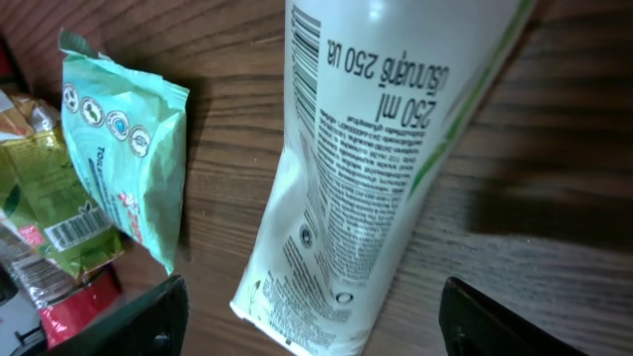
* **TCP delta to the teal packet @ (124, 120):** left: 8.7 centimetres; up: 3.4 centimetres; forward: 7.1 centimetres
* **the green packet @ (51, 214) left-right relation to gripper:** left
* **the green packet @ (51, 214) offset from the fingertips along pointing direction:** 11.6 centimetres
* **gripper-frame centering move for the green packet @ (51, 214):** left: 18.2 centimetres; down: 4.4 centimetres
